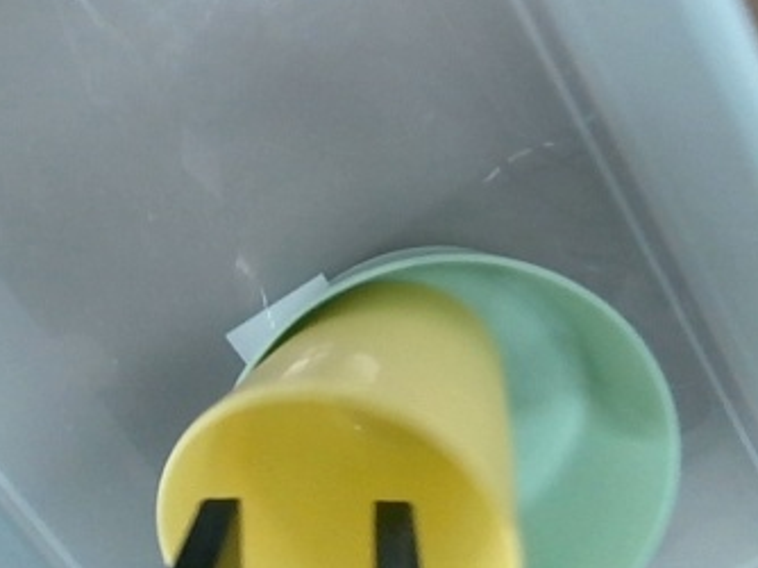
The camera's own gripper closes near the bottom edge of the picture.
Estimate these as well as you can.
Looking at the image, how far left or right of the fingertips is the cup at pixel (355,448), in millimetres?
right 8 mm

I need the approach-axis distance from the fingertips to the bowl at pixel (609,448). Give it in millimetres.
88 mm

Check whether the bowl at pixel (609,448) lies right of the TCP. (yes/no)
yes

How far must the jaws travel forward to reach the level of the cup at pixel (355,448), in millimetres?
92 mm

